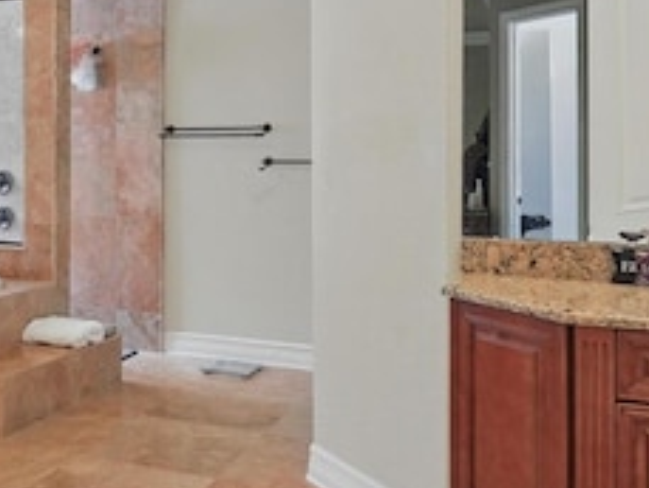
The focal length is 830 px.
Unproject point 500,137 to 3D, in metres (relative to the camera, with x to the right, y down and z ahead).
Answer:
(0.48, -0.32, 2.61)

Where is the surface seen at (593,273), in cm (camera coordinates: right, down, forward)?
(71, 7, 259)

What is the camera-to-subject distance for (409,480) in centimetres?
279

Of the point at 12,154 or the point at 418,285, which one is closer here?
the point at 418,285

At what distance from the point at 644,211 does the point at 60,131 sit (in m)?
3.00

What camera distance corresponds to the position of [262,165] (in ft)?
16.1

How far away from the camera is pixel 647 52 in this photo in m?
2.55

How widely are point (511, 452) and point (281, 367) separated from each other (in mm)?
2778

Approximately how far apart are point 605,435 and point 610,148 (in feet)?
2.89

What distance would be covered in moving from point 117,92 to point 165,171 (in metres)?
0.60

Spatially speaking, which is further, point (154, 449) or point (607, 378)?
point (154, 449)

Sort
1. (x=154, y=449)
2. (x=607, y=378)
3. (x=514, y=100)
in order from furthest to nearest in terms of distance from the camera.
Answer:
1. (x=154, y=449)
2. (x=514, y=100)
3. (x=607, y=378)

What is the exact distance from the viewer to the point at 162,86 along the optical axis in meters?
5.00

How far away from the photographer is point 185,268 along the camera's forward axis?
16.7 feet

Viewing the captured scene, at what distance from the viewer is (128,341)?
5.14m

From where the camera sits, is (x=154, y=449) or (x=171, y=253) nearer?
(x=154, y=449)

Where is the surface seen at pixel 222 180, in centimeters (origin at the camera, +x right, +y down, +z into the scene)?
(-63, -39, 499)

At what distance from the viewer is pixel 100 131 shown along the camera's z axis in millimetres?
5133

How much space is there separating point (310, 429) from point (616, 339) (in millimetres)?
2029

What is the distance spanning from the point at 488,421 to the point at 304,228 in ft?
8.73

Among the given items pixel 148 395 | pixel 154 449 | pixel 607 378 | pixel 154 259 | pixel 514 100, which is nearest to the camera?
pixel 607 378

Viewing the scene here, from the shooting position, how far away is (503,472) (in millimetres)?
2294

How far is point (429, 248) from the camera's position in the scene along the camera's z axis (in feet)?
8.66
